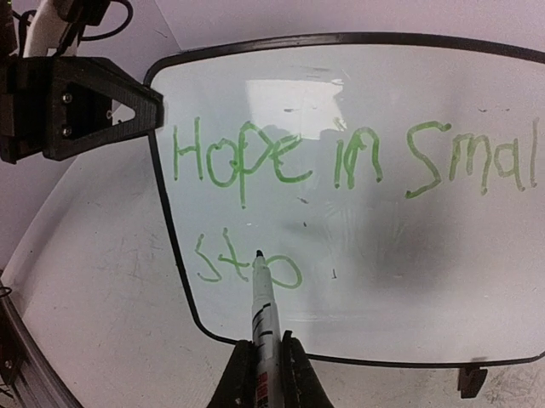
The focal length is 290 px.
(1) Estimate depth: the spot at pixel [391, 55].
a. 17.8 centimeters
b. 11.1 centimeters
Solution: b.
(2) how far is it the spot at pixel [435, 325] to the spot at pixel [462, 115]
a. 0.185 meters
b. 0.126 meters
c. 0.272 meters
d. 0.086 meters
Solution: b.
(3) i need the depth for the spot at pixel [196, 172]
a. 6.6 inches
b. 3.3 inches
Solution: a.
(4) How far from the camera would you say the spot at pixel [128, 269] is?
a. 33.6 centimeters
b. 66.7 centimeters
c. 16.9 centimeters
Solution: a.
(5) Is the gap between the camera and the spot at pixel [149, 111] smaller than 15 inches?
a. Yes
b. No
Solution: a.
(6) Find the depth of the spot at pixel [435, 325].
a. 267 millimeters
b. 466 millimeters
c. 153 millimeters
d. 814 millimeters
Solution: c.
